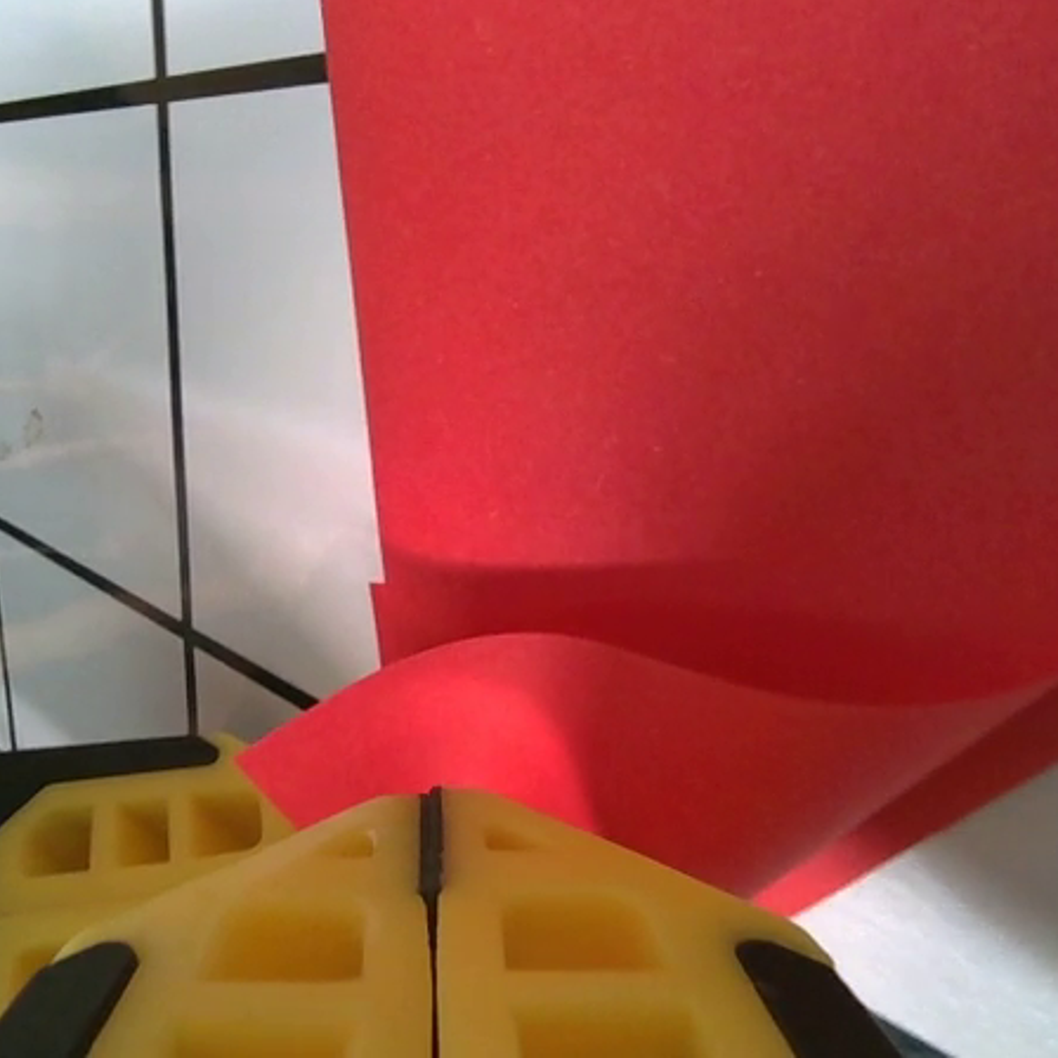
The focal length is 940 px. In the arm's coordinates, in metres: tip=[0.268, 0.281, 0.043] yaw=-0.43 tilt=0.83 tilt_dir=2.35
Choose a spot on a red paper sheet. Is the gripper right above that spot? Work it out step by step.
Red paper sheet: at (761, 232)
Going straight down, the gripper lands at: (591, 755)
Gap right in the picture ≈ 0.017 m
Gap up in the picture ≈ 0.058 m
Picture right, in the arm's axes = (cos(yaw), sin(yaw)) = (cos(-0.43), sin(-0.43)) = (0.909, -0.417)
Picture up, in the arm's axes = (-sin(yaw), cos(yaw)) = (0.417, 0.909)
Move = gap right × picture right + gap up × picture up = 0.017 × (0.909, -0.417) + 0.058 × (0.417, 0.909) = (0.040, 0.046) m
New position = tip + move = (0.268, 0.281) + (0.040, 0.046) = (0.308, 0.327) m
Length of the move = √(0.040² + 0.046²) = 0.061 m
Lined up (within 0.02 m)? 0.061 ≥ 0.02, so no
